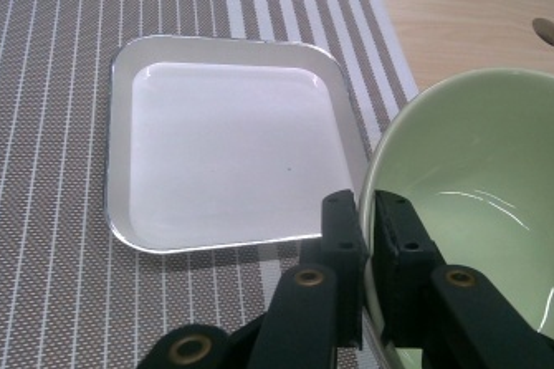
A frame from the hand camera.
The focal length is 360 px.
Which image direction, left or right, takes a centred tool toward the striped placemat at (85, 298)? left
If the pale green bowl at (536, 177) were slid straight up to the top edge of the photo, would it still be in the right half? yes
